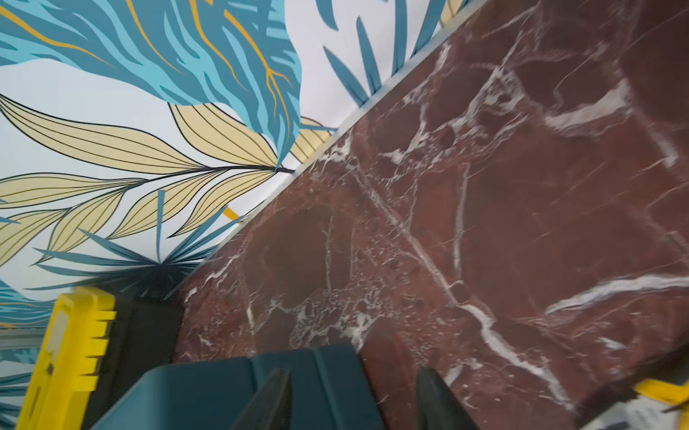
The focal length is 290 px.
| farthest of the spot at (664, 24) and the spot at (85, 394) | spot at (85, 394) |
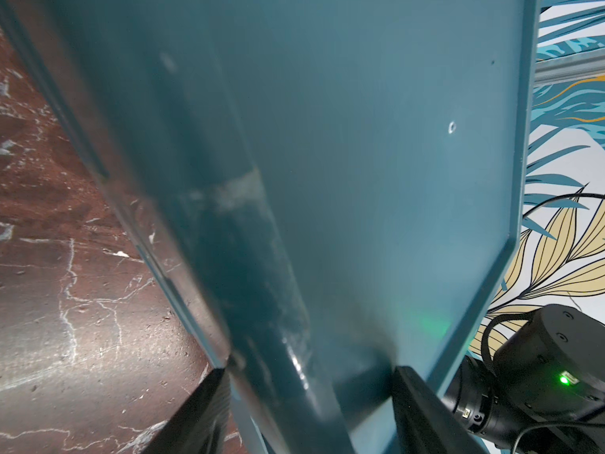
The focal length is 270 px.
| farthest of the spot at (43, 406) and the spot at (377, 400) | spot at (43, 406) |
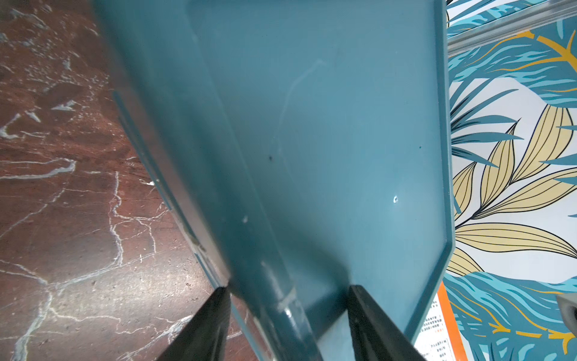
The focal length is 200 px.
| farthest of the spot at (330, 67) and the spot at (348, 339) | spot at (348, 339) |
